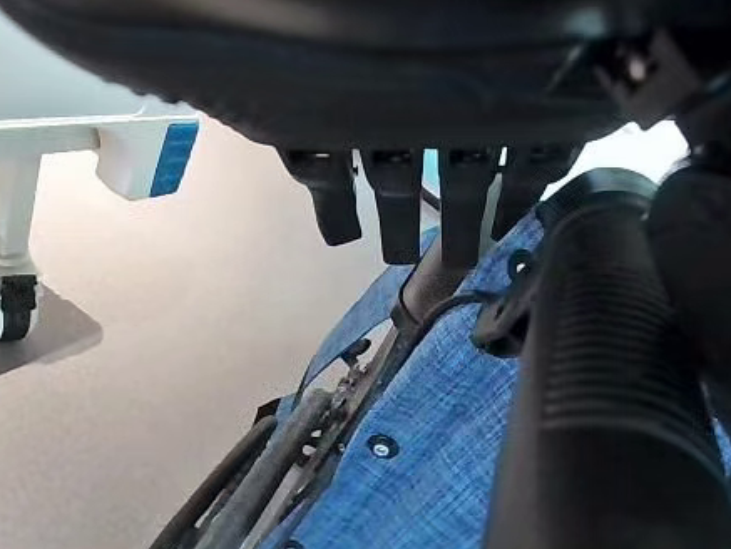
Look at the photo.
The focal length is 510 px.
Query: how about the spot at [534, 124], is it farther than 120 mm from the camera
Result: No.
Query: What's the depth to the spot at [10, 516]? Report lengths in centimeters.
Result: The distance between the lens and the spot at [10, 516] is 61.5 cm.
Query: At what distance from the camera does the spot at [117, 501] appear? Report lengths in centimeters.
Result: The distance from the camera to the spot at [117, 501] is 65.8 cm.
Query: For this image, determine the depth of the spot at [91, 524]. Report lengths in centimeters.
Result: The camera is separated from the spot at [91, 524] by 63.4 cm.
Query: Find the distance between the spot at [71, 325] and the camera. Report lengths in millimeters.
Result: The camera sees the spot at [71, 325] at a depth of 767 mm.
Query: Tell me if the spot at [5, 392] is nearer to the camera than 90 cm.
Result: Yes.
